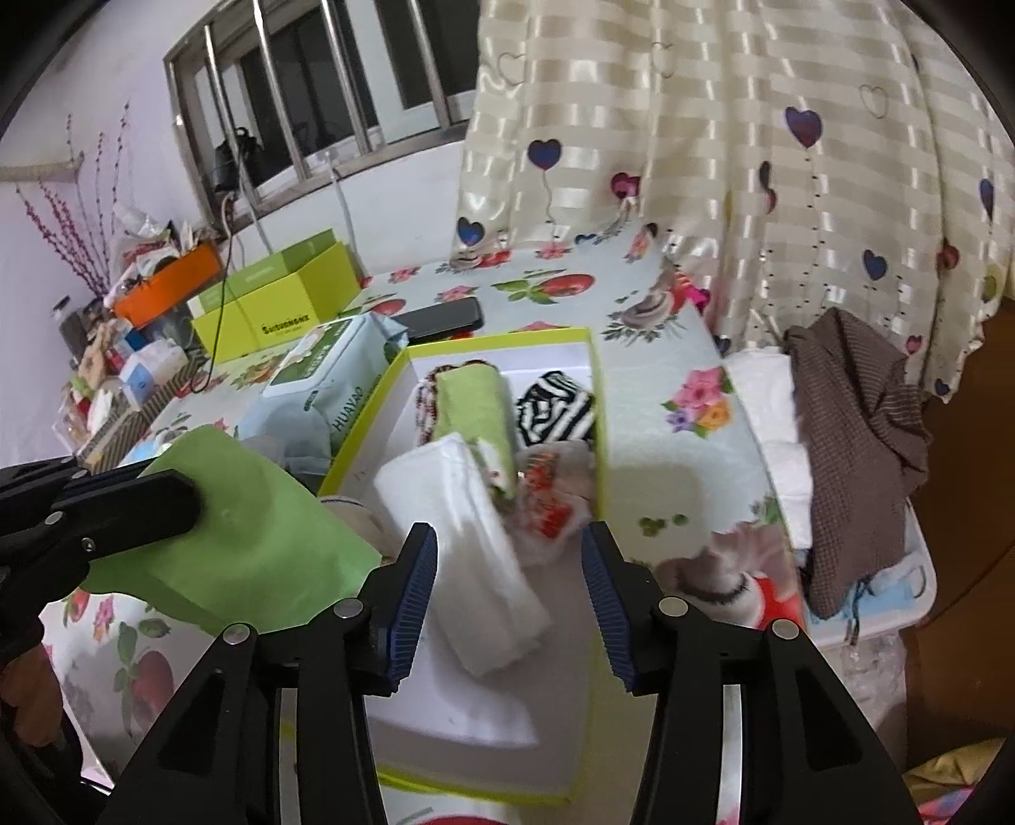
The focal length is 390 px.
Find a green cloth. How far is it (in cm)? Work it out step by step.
Location: (474, 405)
Opposite edges: (432, 434), (509, 430)
Size in the image = √((509 - 432)² + (434 - 430)²) = 77 px
Real size ≈ 4.2 cm
Distance = focal length · real size / size in the image = 390 · 4.2 / 77 = 21.3 cm
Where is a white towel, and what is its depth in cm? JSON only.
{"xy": [484, 605], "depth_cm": 14.2}
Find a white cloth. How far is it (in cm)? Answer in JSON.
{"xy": [759, 374], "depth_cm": 43.2}
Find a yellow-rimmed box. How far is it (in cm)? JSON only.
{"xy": [505, 737], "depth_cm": 12.3}
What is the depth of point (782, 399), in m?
0.405
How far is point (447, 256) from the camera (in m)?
0.581
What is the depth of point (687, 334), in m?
0.263
